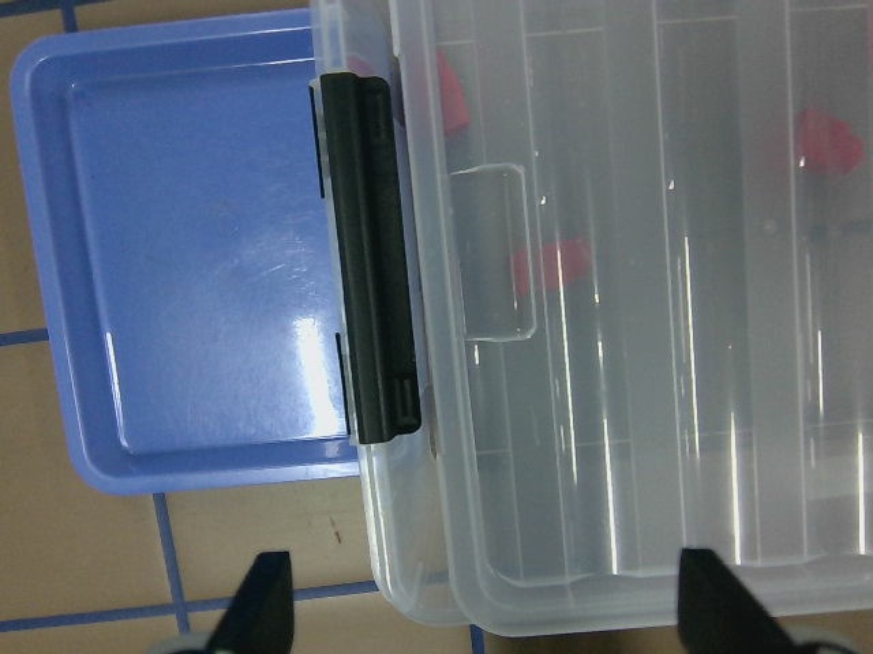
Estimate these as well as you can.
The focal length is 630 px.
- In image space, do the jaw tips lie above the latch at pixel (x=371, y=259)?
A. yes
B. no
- B
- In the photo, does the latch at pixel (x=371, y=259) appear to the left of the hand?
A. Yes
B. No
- A
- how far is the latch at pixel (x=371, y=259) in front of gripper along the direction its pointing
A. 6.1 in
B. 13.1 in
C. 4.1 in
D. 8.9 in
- A
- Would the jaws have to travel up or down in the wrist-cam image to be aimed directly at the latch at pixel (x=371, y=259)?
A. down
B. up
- B
